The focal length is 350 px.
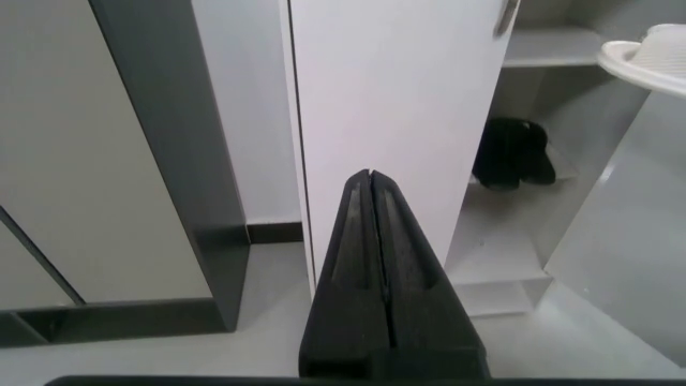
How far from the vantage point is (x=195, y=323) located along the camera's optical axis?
2.373 ft

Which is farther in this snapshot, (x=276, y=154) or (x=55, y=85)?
(x=276, y=154)

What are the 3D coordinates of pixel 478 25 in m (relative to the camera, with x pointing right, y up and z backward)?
(0.150, 0.190, -0.383)

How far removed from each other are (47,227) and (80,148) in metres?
0.170

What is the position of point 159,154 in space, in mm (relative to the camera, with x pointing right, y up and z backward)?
(-240, 56, -457)

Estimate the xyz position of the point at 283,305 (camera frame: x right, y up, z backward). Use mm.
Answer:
(-134, -244, -795)

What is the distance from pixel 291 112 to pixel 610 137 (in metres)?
0.490

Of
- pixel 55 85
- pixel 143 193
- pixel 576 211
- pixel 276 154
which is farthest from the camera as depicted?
pixel 276 154

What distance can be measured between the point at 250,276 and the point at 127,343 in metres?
0.281

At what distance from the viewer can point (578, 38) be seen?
1.762 ft

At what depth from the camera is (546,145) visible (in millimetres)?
641

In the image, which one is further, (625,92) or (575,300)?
(575,300)

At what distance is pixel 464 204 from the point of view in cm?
82.0

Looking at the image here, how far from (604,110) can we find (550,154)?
121 mm

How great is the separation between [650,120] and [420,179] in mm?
319

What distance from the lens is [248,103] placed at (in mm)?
689

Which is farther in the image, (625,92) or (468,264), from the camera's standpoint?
(468,264)

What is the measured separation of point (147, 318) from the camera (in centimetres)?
72.2

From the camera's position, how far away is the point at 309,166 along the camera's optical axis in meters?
0.487

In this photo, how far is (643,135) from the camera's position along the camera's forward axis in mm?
488

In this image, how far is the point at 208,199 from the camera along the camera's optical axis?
0.630 metres

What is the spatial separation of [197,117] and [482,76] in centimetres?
44.6

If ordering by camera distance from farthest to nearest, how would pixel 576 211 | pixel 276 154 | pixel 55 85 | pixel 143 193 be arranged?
1. pixel 276 154
2. pixel 576 211
3. pixel 143 193
4. pixel 55 85
